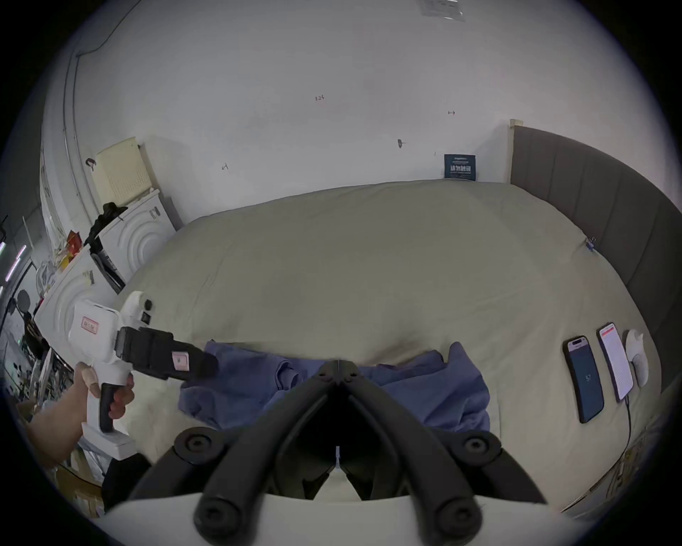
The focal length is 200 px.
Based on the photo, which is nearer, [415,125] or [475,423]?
[475,423]

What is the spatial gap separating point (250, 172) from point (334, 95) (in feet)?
2.008

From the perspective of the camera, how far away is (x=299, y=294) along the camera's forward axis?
0.396 meters

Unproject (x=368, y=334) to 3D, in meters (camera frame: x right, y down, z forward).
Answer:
(0.042, 0.094, 0.302)

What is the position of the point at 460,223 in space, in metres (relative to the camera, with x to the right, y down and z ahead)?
(0.332, -0.140, 0.490)

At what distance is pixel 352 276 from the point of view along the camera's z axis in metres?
0.408

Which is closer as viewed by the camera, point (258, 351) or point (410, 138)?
point (258, 351)

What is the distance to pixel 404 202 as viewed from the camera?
0.659 meters

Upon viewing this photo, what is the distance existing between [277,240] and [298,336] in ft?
1.214

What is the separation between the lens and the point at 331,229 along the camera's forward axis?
1.921 ft

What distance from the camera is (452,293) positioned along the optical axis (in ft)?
1.065

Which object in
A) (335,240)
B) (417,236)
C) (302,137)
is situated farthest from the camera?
(302,137)

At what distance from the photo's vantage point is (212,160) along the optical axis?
93.1 cm

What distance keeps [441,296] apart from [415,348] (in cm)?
11.3

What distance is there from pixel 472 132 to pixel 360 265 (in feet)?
3.081

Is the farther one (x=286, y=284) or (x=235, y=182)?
(x=235, y=182)

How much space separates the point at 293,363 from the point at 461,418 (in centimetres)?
23.2

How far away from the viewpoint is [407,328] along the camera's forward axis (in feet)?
0.968

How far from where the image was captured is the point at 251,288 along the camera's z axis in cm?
43.7

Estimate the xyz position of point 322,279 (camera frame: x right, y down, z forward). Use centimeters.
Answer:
(-3.9, 1.2, 41.7)

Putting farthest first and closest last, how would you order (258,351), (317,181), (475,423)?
(317,181) > (258,351) > (475,423)

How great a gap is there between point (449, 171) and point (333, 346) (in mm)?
1008

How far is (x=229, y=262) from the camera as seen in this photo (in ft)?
1.819
